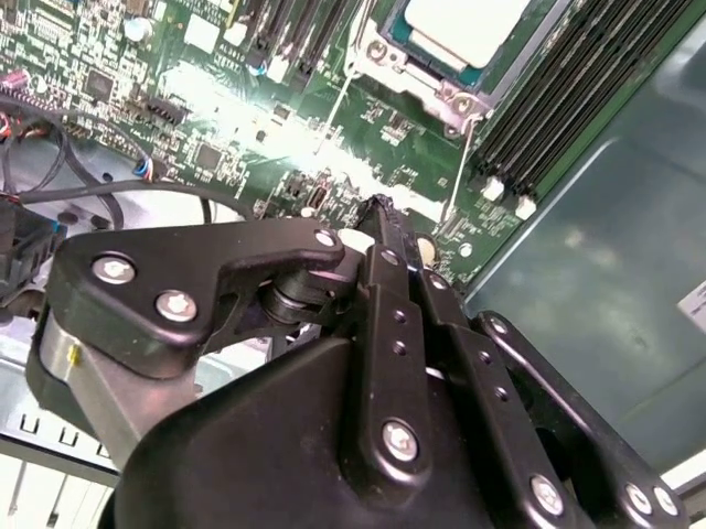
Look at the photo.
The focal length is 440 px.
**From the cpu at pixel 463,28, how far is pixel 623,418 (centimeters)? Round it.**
Around 16 cm

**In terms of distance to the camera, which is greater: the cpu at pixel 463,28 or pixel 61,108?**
Pixel 61,108

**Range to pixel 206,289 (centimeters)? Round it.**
Around 8 cm

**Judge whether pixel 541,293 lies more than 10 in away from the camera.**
No

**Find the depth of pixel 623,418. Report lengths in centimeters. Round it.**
Around 14 cm

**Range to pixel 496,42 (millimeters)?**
Around 186 mm

